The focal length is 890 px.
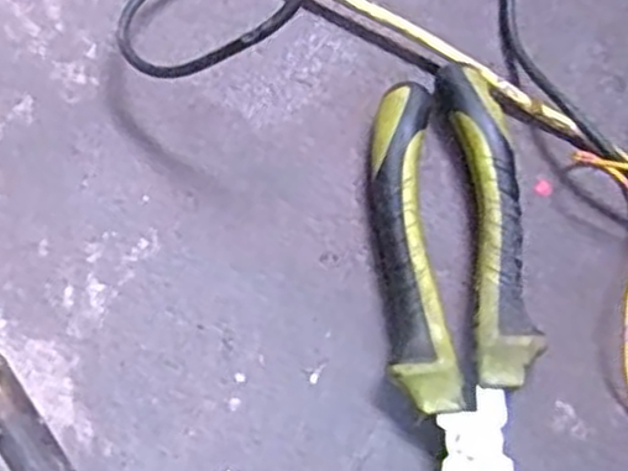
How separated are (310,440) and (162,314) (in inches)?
3.04

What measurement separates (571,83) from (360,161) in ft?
0.329

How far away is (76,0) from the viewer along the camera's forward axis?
41.0cm

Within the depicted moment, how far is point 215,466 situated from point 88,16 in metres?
0.210

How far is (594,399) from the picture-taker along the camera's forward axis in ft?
1.150

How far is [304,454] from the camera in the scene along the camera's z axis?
0.344 m

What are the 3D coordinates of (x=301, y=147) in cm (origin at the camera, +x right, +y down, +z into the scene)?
(-0.6, -3.8, 38.4)

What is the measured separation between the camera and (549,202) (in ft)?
1.232

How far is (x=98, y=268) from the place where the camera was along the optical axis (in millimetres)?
367

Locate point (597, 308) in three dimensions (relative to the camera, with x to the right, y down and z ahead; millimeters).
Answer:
(111, 28, 359)

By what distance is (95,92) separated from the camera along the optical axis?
393mm

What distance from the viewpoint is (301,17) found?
40.3 centimetres

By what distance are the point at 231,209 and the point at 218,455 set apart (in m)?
0.099

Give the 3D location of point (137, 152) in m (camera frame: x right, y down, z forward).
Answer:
(-0.076, -0.036, 0.383)

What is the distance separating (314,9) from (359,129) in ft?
0.209

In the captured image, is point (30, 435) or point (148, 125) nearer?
point (30, 435)

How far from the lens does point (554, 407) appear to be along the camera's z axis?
0.350 metres

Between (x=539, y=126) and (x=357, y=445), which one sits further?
(x=539, y=126)

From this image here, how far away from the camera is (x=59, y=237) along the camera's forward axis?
0.371 meters

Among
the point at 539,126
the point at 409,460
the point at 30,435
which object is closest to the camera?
the point at 30,435

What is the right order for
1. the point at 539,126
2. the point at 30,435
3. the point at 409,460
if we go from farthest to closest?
the point at 539,126
the point at 409,460
the point at 30,435

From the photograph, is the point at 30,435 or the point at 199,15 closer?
the point at 30,435

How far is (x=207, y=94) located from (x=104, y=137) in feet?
0.160
